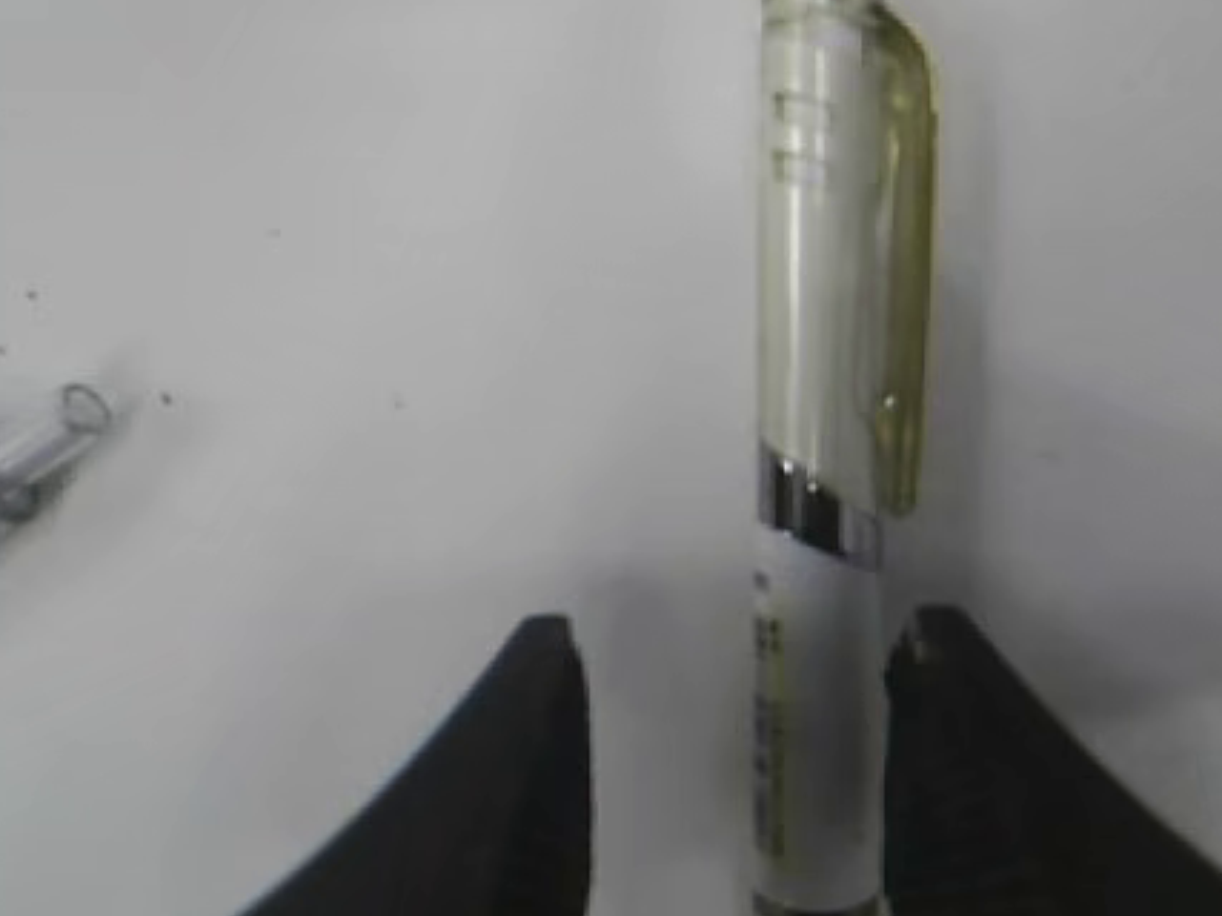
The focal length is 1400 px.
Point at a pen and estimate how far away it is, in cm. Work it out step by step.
Pixel: (848, 104)
Edges: (758, 466), (915, 468)
Span in pixels = sqrt((915 - 758)^2 + (468 - 466)^2) = 157 px
Real span: about 1.5 cm
Distance = focal length * real span / span in pixels = 1400 * 1.5 / 157 = 13.4 cm
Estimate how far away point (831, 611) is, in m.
0.125
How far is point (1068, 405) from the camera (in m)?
0.131
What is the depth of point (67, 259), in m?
0.139
